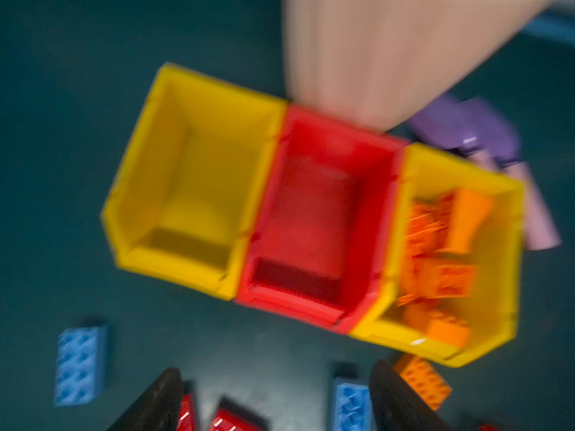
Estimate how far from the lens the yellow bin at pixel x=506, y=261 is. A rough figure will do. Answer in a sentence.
The distance between the lens and the yellow bin at pixel x=506, y=261 is 23 cm.

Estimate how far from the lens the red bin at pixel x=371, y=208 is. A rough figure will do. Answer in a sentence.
The distance between the lens and the red bin at pixel x=371, y=208 is 25 cm.

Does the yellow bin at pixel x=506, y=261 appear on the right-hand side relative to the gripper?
Yes.

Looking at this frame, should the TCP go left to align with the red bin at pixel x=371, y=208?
No.

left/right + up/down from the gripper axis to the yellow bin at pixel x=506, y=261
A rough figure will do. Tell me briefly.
Go 23 cm right and 4 cm down.

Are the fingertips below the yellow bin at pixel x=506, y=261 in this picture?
Yes.

